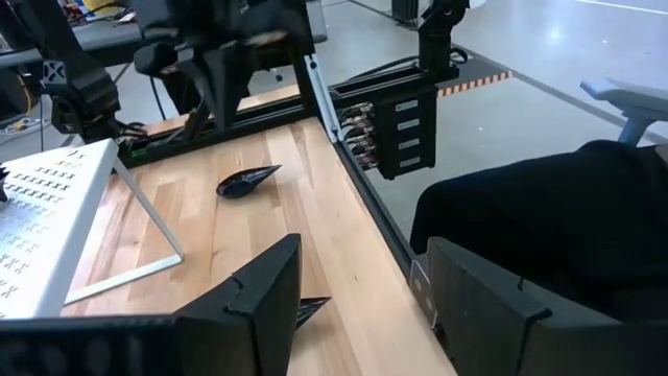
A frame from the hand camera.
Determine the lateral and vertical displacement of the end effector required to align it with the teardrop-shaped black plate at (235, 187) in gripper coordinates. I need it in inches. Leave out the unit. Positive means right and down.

-5.9, 3.8

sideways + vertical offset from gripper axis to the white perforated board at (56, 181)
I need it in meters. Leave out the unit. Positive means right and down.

-0.222, 0.024

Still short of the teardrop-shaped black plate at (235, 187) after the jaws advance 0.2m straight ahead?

yep

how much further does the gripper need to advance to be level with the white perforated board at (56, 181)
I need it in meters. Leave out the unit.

0.142

